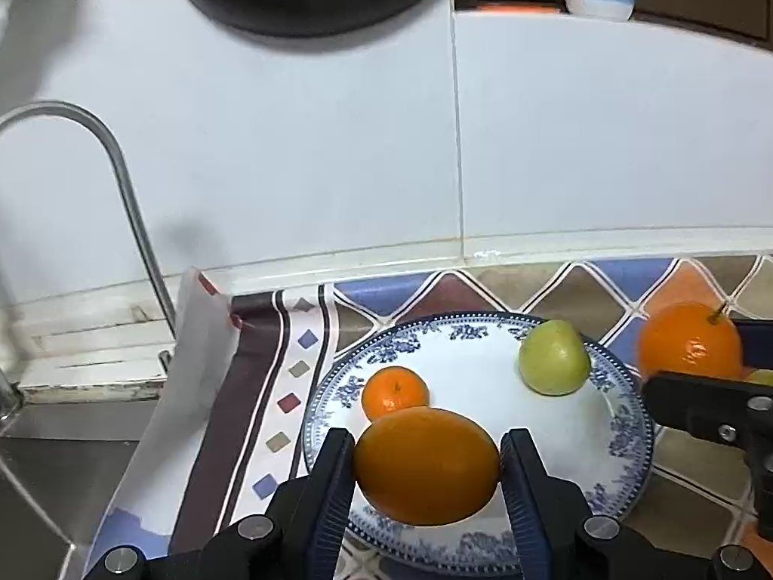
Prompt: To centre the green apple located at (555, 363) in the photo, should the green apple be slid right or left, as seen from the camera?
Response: left

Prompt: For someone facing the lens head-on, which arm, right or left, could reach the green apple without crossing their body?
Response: left

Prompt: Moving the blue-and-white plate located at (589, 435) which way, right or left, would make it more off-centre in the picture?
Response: right

